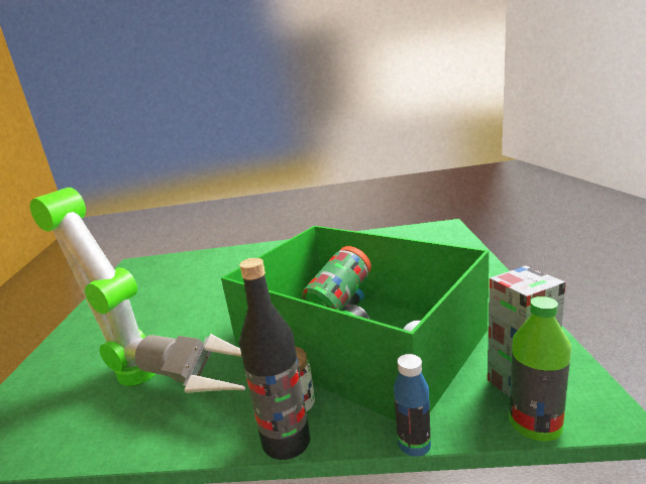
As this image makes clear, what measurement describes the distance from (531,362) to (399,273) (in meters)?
0.383

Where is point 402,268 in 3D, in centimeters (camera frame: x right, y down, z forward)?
(16.5, 5.7, 94.0)

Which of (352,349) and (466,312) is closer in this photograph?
(352,349)

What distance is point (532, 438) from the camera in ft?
2.084

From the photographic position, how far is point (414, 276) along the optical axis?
93.0 centimetres

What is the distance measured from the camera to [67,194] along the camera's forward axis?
75.5 centimetres

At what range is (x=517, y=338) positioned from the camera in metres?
0.611

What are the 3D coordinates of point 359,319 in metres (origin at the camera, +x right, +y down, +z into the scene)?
(0.053, 0.114, 0.651)

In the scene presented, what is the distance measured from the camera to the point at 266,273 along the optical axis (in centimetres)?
93.5

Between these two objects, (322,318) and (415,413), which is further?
(322,318)

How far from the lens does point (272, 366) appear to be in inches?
22.60

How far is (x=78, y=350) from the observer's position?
96.1 centimetres

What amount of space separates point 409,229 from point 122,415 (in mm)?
984

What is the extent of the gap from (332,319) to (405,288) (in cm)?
31.3

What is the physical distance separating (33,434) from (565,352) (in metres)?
0.849

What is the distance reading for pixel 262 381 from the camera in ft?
1.912

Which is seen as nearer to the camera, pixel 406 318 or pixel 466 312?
pixel 466 312
